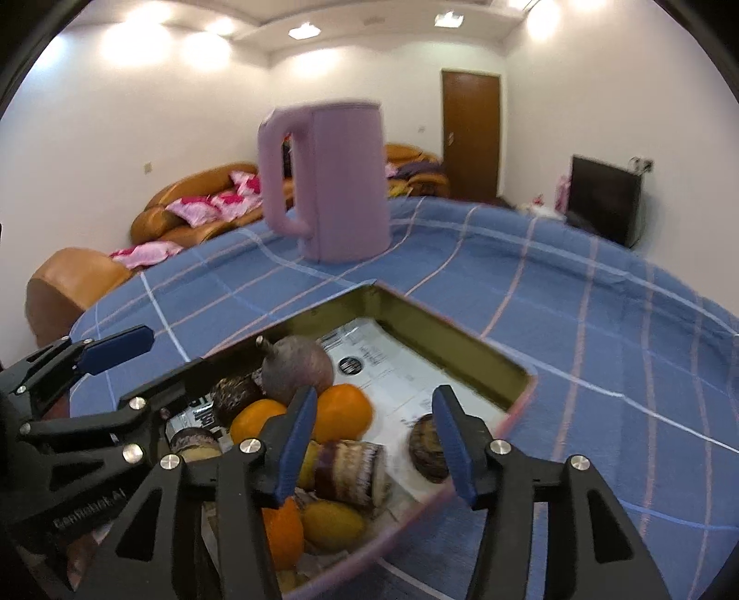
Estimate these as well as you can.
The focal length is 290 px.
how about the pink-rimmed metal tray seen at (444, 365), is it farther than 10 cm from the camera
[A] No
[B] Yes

[B] Yes

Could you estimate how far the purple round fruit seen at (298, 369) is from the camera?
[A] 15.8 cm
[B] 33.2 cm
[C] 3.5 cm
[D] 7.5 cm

[A] 15.8 cm

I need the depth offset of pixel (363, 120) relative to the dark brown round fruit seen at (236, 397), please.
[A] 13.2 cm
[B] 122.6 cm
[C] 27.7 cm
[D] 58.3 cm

[A] 13.2 cm

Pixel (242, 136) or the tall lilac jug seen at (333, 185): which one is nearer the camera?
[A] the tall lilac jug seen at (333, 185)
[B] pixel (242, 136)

[A] the tall lilac jug seen at (333, 185)

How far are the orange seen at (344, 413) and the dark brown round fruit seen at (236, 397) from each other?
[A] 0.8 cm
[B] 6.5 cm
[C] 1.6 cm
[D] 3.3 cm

[B] 6.5 cm

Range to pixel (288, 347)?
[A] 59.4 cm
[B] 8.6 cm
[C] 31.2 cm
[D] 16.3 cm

[D] 16.3 cm

